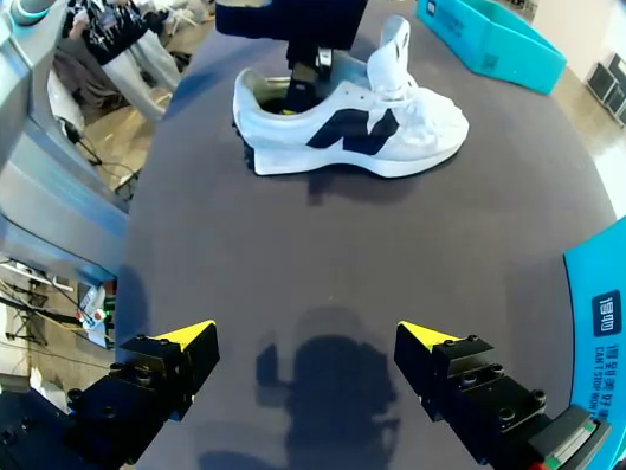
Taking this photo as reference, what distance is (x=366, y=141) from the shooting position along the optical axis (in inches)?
9.69

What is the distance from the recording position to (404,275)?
24.4 cm

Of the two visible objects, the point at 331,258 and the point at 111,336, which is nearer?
the point at 331,258

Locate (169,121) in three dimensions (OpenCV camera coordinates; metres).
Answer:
(-0.264, -0.211, 0.371)

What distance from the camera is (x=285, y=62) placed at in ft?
1.316

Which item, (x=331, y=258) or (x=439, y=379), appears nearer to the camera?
(x=439, y=379)

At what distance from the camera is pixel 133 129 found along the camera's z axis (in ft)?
5.094

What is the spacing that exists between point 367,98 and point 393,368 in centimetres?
26.2

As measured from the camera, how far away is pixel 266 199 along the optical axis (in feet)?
0.948

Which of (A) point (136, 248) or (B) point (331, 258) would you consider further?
(A) point (136, 248)

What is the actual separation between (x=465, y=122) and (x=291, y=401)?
38.0 centimetres

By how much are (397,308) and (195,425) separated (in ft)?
0.856

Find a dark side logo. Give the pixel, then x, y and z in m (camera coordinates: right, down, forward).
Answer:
(353, 129), at (0.041, -0.107, 0.235)

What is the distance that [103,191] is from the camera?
511mm

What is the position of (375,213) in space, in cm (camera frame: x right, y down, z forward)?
(7.0, -2.4, 27.1)

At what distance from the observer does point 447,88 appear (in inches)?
13.76

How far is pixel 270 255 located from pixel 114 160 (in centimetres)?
203.7

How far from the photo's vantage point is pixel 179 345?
0.078 m
